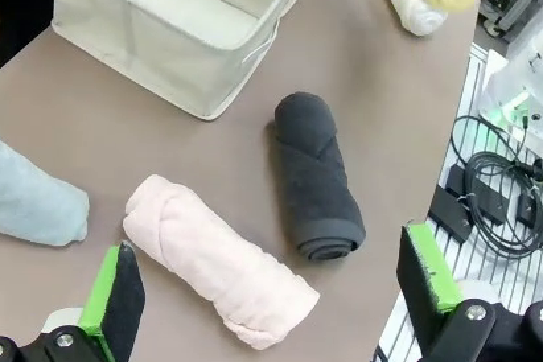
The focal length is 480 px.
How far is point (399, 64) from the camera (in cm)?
76.1
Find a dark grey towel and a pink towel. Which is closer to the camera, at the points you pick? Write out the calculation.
Dark grey towel: at (321, 209), depth: about 51.0 cm
Pink towel: at (260, 299), depth: about 44.0 cm
Comparison: 44.0 < 51.0
Answer: pink towel
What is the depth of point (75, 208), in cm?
49.3
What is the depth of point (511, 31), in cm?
238.9
